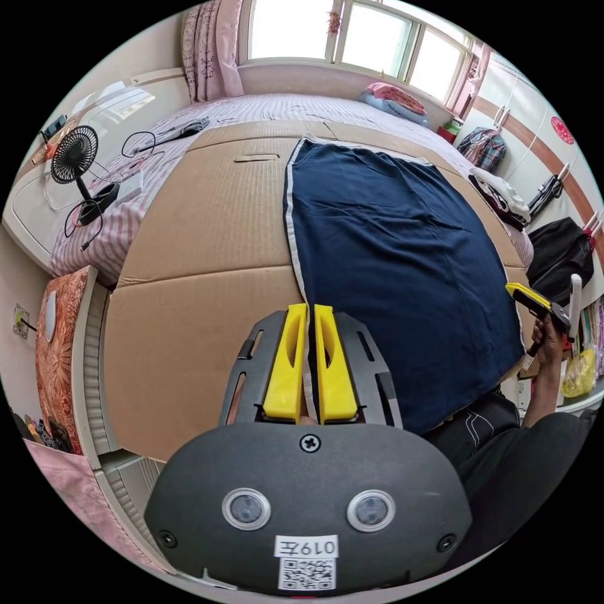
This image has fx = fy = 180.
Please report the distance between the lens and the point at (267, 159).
Estimated at 42.8 centimeters.
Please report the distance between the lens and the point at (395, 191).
Estimated at 40.2 centimeters.
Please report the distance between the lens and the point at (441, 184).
Estimated at 48.0 centimeters.
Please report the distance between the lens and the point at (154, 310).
Estimated at 24.5 centimeters.
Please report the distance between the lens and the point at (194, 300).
Estimated at 25.8 centimeters.
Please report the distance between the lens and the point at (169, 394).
Estimated at 20.5 centimeters.
